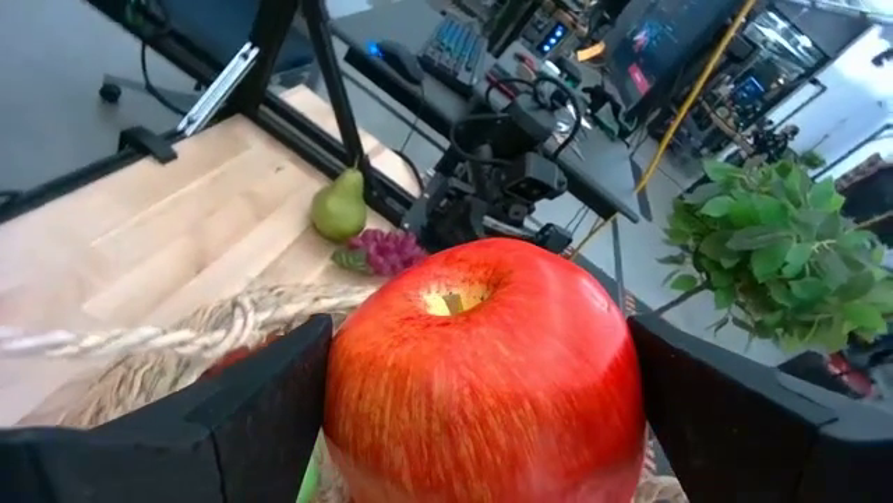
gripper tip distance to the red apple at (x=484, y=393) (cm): 3.3
